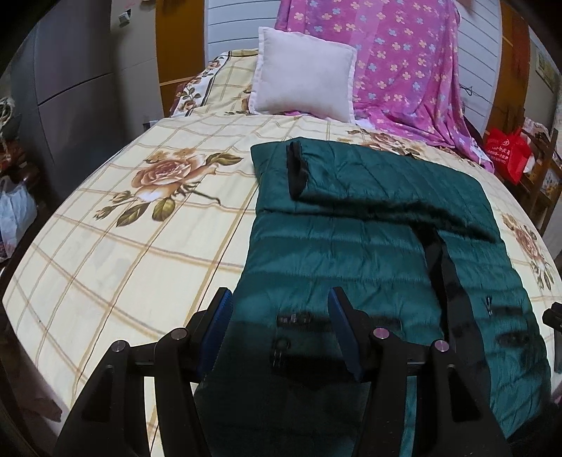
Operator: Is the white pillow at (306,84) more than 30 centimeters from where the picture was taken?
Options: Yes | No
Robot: Yes
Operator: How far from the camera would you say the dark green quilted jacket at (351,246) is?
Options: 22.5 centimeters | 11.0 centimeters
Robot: 22.5 centimeters
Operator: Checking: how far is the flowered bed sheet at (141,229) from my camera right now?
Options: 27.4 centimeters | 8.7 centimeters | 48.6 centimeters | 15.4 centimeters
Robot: 27.4 centimeters
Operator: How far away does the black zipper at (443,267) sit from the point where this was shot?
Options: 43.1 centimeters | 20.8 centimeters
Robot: 20.8 centimeters
